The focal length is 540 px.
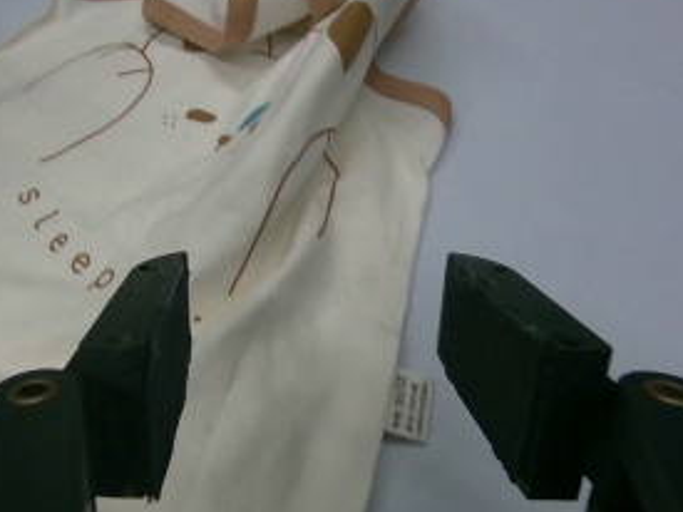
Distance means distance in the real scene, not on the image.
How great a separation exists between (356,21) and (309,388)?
0.116 m

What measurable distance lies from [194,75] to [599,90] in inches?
6.52

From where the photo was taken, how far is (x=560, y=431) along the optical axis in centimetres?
7.5

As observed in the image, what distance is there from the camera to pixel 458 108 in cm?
22.2

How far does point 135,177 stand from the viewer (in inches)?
8.00

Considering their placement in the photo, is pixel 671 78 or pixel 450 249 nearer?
pixel 450 249

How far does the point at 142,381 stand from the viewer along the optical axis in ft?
0.218

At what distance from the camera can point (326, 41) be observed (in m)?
0.172

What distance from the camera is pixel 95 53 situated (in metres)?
0.240

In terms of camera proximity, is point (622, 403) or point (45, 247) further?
point (45, 247)

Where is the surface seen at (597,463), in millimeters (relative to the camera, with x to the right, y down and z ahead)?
(32, 27, 74)

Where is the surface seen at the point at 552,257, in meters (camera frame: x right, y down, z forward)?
(0.068, 0.000, 0.188)

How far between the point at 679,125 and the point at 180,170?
188 mm

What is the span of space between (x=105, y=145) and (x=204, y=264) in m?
0.080

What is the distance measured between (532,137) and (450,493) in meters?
0.133

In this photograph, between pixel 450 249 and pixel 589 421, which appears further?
pixel 450 249

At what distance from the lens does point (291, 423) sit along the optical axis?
158mm

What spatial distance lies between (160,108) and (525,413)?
0.645 ft

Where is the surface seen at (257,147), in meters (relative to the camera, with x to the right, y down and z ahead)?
(-0.027, -0.035, 0.171)

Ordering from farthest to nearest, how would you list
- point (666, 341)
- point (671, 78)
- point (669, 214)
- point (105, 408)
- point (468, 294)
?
point (671, 78), point (669, 214), point (666, 341), point (468, 294), point (105, 408)

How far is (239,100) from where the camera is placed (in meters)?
0.223

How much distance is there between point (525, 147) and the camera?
21.2 centimetres

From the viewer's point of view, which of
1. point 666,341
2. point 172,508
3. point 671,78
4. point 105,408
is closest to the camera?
point 105,408
